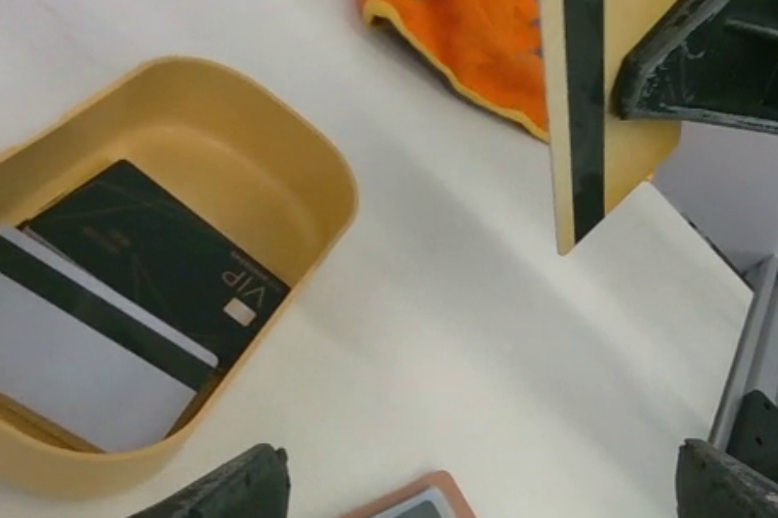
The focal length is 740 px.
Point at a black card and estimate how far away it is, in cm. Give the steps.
Pixel: (124, 230)
Endpoints: (72, 192), (260, 328)
Apparent size = √((260 - 72)² + (328 - 192)²) = 232 px
Actual size ≈ 8.5 cm
Depth = focal length × actual size / apparent size = 740 × 8.5 / 232 = 27.1 cm
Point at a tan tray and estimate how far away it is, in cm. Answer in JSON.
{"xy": [184, 118], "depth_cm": 32.4}
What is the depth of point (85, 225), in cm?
27.0
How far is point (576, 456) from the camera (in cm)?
39.0
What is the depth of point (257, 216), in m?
0.332
